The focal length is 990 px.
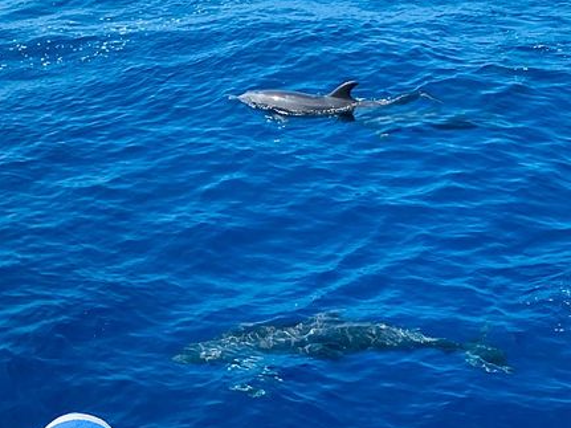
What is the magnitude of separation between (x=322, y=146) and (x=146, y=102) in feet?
16.1

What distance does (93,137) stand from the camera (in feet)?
69.9

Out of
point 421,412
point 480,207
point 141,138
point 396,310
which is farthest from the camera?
point 141,138

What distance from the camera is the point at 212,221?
17605mm

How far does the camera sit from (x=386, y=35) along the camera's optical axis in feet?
86.2

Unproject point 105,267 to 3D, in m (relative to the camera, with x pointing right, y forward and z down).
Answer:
(-2.95, 16.27, 0.87)

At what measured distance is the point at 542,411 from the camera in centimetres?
1214

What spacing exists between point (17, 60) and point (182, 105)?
5259 millimetres

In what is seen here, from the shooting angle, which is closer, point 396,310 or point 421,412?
point 421,412

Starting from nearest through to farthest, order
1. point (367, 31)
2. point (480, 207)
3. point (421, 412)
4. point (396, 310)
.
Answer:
point (421, 412) → point (396, 310) → point (480, 207) → point (367, 31)

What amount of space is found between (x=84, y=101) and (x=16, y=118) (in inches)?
67.7

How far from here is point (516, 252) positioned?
16.1 meters

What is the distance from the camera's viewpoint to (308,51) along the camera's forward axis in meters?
25.5

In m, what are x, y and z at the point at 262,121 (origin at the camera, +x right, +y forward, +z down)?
(-0.49, 21.91, -2.04)

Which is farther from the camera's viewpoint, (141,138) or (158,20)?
(158,20)

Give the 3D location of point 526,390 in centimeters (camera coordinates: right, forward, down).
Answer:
(311, 1258, 227)

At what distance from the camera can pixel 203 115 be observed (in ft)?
73.9

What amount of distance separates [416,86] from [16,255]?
34.0ft

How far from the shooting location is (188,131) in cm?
2163

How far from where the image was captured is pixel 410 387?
12.8m

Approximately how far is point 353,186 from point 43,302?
6.38 metres

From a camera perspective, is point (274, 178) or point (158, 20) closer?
point (274, 178)

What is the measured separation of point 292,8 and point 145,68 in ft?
18.9
